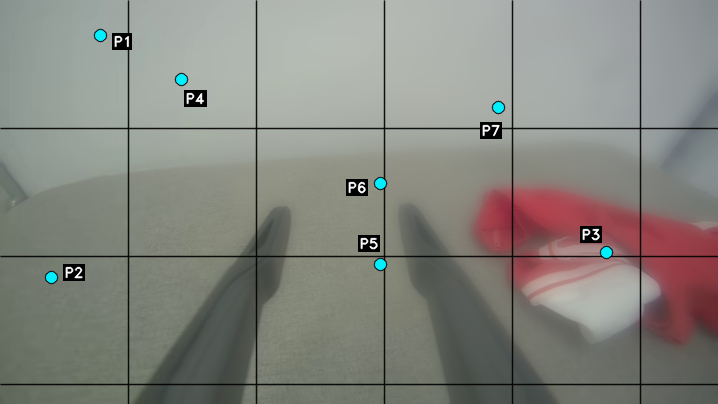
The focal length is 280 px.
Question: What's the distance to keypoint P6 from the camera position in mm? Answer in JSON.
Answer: {"estimate_mm": 387}

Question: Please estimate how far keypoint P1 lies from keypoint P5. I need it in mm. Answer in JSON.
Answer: {"estimate_mm": 574}

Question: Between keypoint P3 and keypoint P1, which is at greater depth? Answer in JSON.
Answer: {"estimate": "keypoint P1"}

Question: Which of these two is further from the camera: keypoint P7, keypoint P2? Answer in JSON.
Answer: {"estimate": "keypoint P7"}

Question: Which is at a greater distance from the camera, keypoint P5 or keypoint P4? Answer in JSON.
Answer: {"estimate": "keypoint P4"}

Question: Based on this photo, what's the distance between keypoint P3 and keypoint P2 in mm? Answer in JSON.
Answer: {"estimate_mm": 516}

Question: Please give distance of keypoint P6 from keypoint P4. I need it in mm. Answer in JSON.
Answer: {"estimate_mm": 415}

